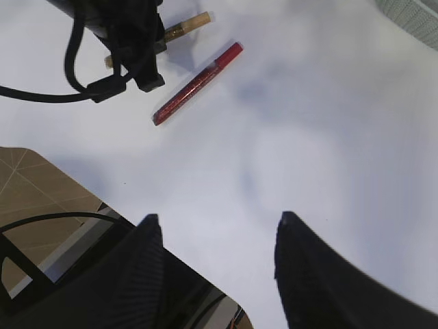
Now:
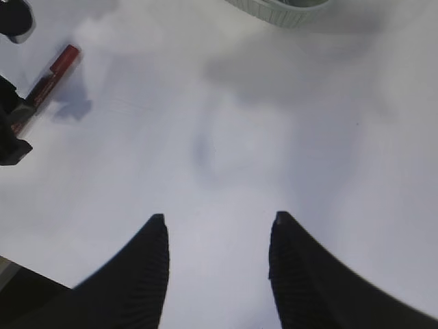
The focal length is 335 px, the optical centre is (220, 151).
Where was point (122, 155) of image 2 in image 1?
[262, 147]
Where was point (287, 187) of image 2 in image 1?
[426, 209]
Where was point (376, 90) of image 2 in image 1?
out of view
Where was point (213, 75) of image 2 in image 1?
[369, 85]
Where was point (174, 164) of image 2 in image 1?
[312, 165]
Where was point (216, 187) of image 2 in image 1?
[351, 195]
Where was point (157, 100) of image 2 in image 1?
[307, 101]
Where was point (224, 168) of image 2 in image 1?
[363, 177]
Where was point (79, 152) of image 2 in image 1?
[222, 137]
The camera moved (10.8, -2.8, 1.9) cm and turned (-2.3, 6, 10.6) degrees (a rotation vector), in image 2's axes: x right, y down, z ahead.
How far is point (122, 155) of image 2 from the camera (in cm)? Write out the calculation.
Match in image 1: (262, 147)
Lens distortion: small
Without the rotation = (262, 147) rotated by (2.3, -6, -10.6) degrees = (224, 129)
Disparity in x = 224 - 122 = 102 px
Pixels from centre = 224 - 220 = 4 px
Depth = (focal length × move right - pixels from centre × move ahead) / disparity = (335 × 10.8 - 4 × 1.9) / 102 = (3618 - 7.6) / 102 = 3610.4 / 102 = 35.4 cm
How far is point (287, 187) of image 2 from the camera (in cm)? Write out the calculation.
Match in image 1: (426, 209)
Lens distortion: small
Without the rotation = (426, 209) rotated by (2.3, -6, -10.6) degrees = (385, 159)
Disparity in x = 385 - 287 = 98 px
Pixels from centre = 385 - 220 = 165 px
Depth = (focal length × move right - pixels from centre × move ahead) / disparity = (335 × 10.8 - 165 × 1.9) / 98 = (3618 - 313.5) / 98 = 3304.5 / 98 = 33.7 cm
